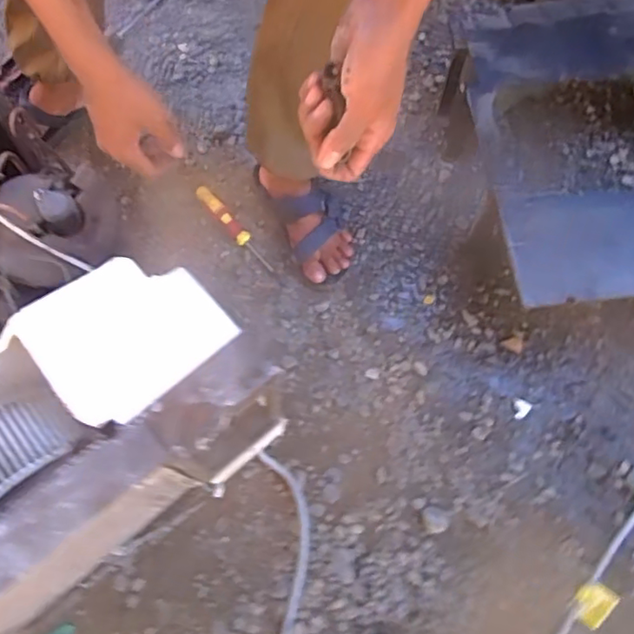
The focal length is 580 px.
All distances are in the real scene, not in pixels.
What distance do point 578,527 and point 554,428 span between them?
0.437 feet

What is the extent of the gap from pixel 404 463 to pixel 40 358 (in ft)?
1.702

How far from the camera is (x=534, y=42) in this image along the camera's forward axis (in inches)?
36.17

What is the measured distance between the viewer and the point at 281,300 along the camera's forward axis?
90.3 cm

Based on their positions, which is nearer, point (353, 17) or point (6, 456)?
point (353, 17)

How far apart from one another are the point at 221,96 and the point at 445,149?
1.327 feet

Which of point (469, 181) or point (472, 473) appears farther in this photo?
point (469, 181)

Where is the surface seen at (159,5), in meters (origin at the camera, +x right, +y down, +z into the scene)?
(-0.302, -0.590, 1.083)

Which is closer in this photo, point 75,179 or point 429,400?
point 75,179

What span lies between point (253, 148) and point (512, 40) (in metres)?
0.443

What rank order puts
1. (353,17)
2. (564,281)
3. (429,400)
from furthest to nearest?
(429,400) → (564,281) → (353,17)

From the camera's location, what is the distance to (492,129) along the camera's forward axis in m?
0.849

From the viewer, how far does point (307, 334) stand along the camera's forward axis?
887 mm

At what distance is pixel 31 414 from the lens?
58.3 centimetres

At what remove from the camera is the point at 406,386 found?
0.872m

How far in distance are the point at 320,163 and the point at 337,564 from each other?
0.555 m

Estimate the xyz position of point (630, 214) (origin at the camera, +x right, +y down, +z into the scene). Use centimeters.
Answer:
(39.6, -13.0, 80.0)

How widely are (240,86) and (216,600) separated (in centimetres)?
85.0

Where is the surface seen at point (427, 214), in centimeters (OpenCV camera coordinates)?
(17.5, -16.6, 97.9)

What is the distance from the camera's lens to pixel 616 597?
30.62 inches

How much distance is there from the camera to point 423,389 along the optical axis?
0.872 meters

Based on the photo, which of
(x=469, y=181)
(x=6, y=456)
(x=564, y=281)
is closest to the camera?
(x=6, y=456)

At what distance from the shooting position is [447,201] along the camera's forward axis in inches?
38.84
